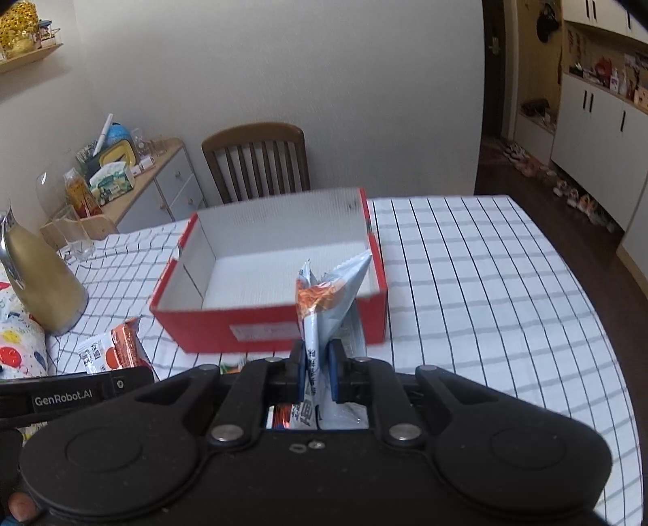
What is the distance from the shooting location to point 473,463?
0.043 meters

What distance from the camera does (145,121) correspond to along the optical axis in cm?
100.2

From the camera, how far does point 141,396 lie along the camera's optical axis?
6.7 centimetres

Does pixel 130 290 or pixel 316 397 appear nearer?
pixel 316 397

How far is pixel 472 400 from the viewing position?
0.230 feet

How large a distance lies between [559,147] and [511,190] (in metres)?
0.639

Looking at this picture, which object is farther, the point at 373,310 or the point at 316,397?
the point at 373,310

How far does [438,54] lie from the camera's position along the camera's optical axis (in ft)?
2.761

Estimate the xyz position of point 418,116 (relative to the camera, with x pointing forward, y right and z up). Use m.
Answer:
(1.039, 0.403, 0.634)

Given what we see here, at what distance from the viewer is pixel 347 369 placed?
99mm

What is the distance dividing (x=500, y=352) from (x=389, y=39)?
3.505ft

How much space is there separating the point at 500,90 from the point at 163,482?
128.19 inches

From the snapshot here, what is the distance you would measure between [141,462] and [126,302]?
558 mm

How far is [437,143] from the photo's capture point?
1.117 meters

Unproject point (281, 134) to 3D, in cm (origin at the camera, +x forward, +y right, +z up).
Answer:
(101.3, -13.2, 51.3)

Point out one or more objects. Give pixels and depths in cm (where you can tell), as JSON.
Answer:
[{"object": "gold jug", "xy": [45, 283]}, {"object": "wooden chair", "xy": [254, 161], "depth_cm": 116.5}, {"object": "checked tablecloth", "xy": [465, 283], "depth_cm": 41.5}, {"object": "red box", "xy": [258, 327], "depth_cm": 33.3}]

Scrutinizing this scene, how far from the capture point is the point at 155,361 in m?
0.390

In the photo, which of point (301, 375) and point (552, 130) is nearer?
point (301, 375)
